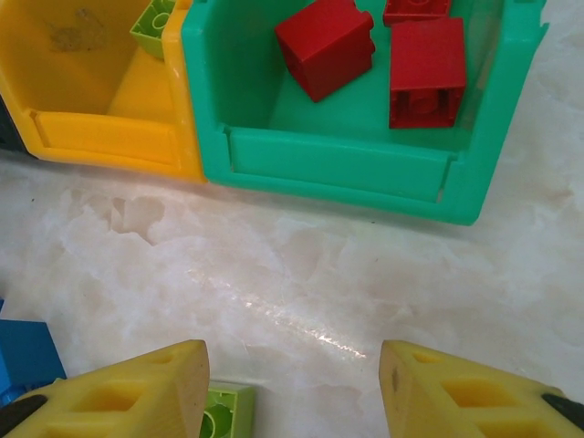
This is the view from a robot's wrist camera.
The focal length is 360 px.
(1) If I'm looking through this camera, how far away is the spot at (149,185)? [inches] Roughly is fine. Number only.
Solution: 9
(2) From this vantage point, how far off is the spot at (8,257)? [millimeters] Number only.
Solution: 232
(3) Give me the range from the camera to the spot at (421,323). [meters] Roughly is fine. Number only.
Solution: 0.16
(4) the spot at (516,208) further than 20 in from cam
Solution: Nope.
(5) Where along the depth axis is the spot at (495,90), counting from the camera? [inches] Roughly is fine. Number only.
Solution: 4
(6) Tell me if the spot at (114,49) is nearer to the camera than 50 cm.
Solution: Yep.
